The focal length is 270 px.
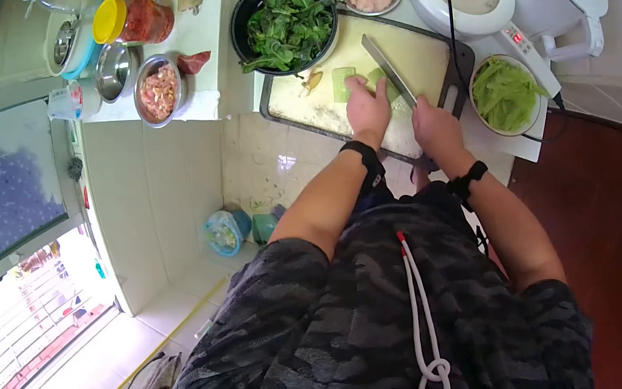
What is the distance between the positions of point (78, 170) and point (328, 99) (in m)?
0.855

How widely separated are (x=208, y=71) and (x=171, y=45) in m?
0.122

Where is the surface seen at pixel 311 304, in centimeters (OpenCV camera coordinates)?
(0.1, 10.3, 24.0)

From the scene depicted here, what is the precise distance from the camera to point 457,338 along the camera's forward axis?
192 millimetres

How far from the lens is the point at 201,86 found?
0.472 meters

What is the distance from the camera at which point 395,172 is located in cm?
126.7

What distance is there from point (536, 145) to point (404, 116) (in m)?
0.324

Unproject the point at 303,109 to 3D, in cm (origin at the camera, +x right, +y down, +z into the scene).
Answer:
(-1.6, -18.8, 58.0)

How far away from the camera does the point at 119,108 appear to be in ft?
1.829

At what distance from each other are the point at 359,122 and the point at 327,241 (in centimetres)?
23.8

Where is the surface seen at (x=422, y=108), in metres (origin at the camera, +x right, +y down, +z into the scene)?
(0.190, -0.148, 0.418)

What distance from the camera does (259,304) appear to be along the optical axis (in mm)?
233

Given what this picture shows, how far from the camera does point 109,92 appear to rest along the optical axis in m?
0.489

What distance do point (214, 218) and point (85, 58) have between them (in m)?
1.088

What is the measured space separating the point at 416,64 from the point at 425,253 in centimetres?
38.0

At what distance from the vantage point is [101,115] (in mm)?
589

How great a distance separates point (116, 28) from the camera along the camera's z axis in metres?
0.313

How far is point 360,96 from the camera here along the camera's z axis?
462 mm
